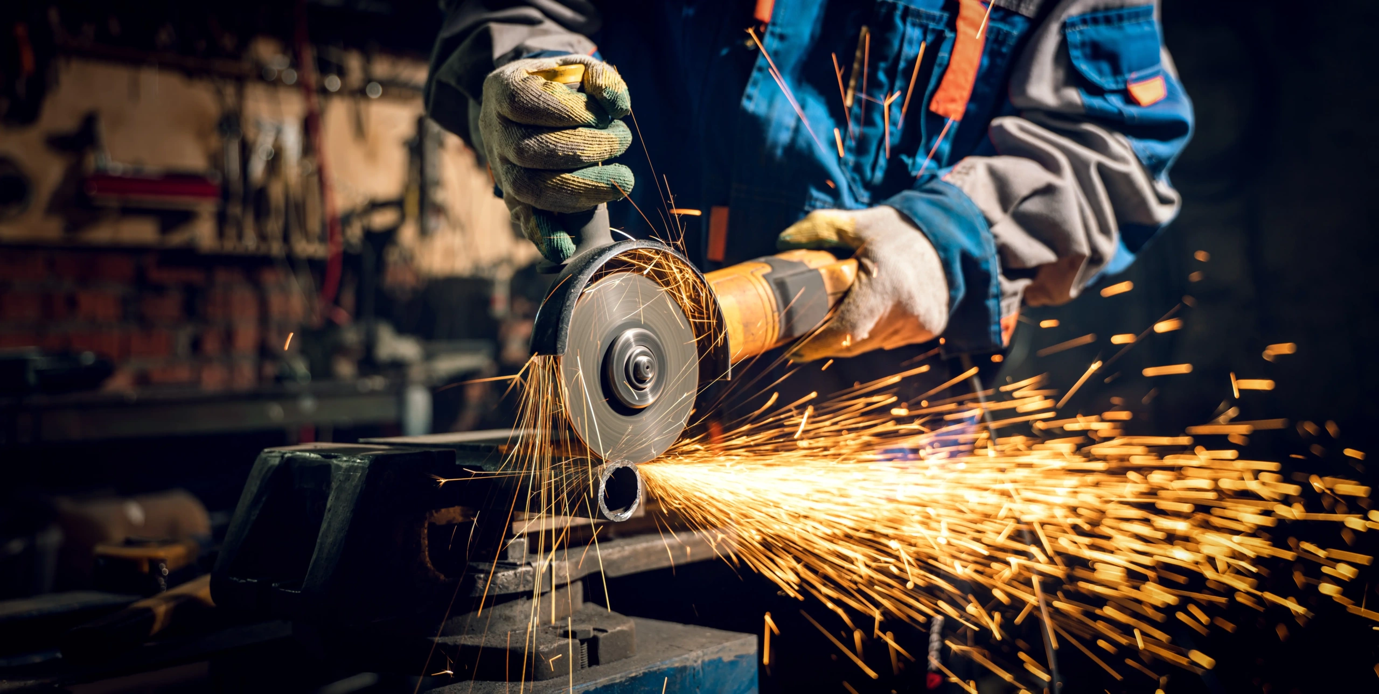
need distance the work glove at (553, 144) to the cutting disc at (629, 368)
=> distance from the work glove at (553, 144) to the cutting disc at (629, 368) is roughly 5.9 inches
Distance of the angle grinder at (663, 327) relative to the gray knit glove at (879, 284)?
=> As the crow flies, the gray knit glove at (879, 284) to the angle grinder at (663, 327) is 7.7 inches.
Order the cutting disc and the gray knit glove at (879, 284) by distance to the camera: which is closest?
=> Of the cutting disc and the gray knit glove at (879, 284), the lower depth value goes to the cutting disc.
